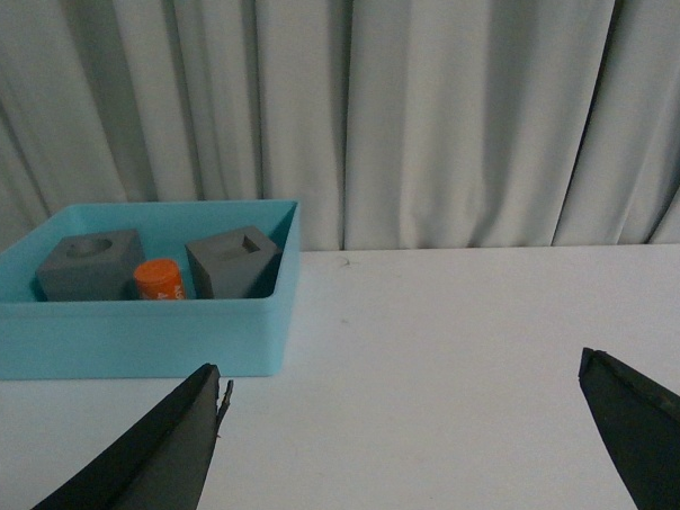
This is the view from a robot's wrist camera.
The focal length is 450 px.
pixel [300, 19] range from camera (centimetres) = 52.1
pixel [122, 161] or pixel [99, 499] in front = pixel [99, 499]
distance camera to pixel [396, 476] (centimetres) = 36.0
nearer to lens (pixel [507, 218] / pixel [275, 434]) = pixel [275, 434]
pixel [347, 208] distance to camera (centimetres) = 66.0
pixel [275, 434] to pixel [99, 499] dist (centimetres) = 36.4
